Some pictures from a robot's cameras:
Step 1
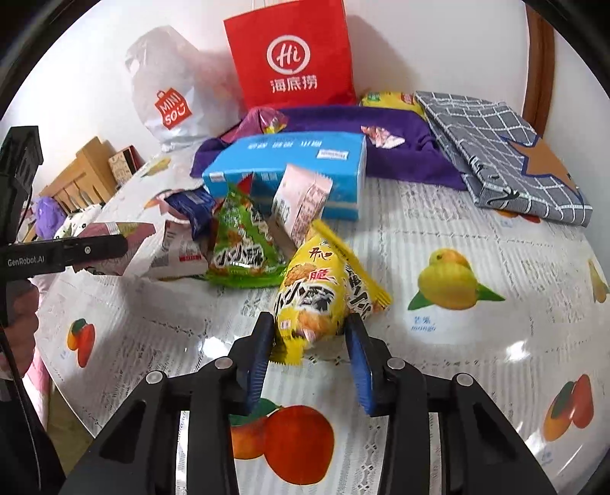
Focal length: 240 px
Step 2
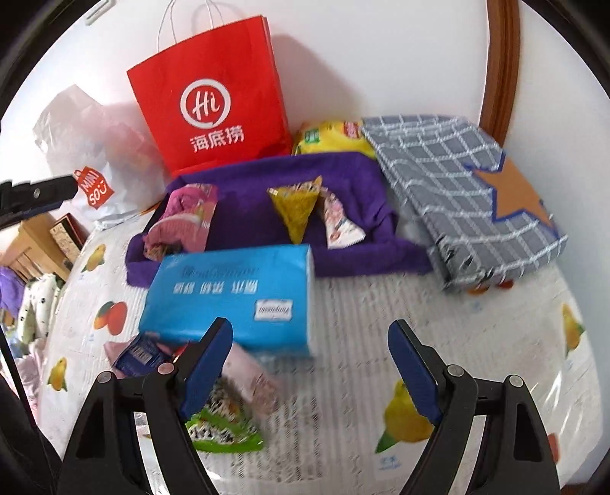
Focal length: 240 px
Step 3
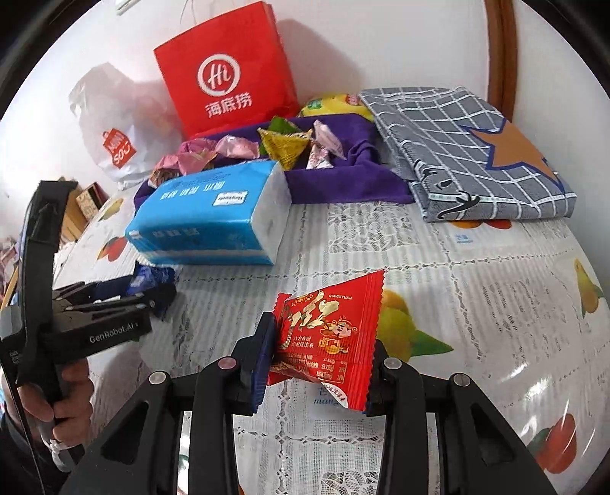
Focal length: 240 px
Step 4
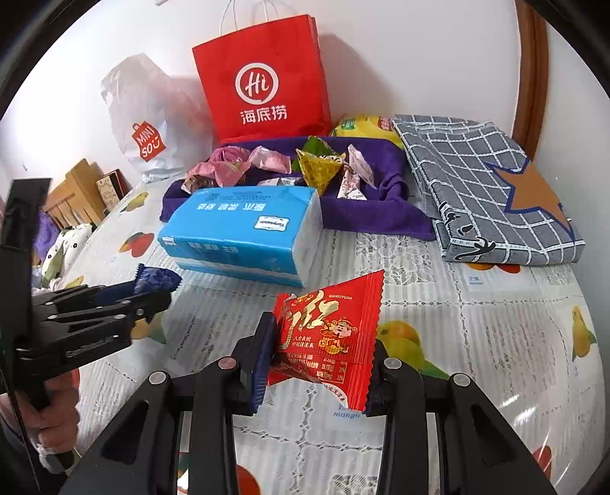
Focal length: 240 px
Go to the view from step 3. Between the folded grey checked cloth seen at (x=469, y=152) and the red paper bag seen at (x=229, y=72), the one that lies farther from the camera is the red paper bag.
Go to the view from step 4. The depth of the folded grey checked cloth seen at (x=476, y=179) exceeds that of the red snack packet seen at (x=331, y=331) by 18.0 centimetres.
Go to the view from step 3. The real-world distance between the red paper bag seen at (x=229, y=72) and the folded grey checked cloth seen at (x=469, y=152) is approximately 39.7 centimetres.
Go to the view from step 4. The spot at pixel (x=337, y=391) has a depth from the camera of 7.4 centimetres.
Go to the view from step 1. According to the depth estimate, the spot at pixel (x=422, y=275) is 16.8 centimetres from the camera.
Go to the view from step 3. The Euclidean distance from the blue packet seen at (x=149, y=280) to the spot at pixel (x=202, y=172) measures 11.8 centimetres.
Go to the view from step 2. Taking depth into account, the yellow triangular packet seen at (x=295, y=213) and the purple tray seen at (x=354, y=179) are 12.2 centimetres apart.
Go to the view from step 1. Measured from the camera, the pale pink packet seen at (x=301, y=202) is 16.9 centimetres away.
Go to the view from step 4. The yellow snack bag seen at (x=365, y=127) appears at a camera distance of 38.2 centimetres.
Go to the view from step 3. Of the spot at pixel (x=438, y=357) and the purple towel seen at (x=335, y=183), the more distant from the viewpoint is the purple towel seen at (x=335, y=183).
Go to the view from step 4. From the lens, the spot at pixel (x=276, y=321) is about 11.0 centimetres away.
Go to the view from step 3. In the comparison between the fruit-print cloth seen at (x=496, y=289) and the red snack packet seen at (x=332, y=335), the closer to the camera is the red snack packet.
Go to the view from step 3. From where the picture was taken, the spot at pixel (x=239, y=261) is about 19.4 centimetres away.
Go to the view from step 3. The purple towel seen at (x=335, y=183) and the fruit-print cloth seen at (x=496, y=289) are 17.4 centimetres apart.
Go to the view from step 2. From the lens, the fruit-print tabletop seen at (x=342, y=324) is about 20.9 centimetres away.
